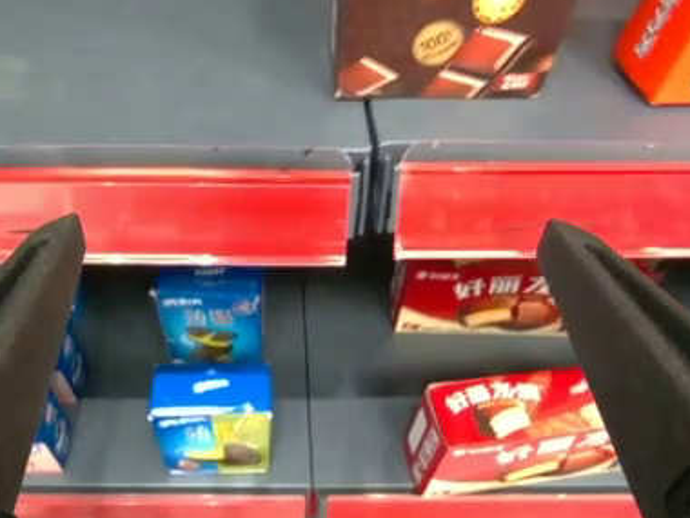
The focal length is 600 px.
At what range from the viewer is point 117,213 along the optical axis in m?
0.238

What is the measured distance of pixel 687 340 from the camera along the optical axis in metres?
0.095

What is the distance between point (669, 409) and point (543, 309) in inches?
24.32

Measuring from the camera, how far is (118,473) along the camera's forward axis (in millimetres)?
563

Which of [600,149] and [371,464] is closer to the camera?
[600,149]

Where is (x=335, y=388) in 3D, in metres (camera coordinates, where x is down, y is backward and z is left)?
(0.140, -0.646, 0.013)

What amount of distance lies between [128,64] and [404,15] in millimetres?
130

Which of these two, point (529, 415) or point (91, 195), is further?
point (529, 415)

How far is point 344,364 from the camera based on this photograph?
66.4 cm

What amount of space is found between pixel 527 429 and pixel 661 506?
0.450 meters

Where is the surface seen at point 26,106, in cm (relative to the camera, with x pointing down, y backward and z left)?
(-6.7, -24.4, 13.9)

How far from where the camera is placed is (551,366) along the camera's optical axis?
0.688m

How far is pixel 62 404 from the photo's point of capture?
568 mm

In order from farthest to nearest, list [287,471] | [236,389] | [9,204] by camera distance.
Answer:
1. [287,471]
2. [236,389]
3. [9,204]

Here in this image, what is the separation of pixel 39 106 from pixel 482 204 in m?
0.195

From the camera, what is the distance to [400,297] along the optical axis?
66.4 centimetres

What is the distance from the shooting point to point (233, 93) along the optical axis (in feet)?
0.856

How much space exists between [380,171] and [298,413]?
43.1 cm

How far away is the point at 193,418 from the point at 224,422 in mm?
27

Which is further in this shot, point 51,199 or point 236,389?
point 236,389

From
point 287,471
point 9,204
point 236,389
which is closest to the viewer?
point 9,204

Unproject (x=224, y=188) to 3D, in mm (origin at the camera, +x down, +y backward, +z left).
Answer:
(-29, -238, 50)

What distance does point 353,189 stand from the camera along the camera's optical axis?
0.806ft
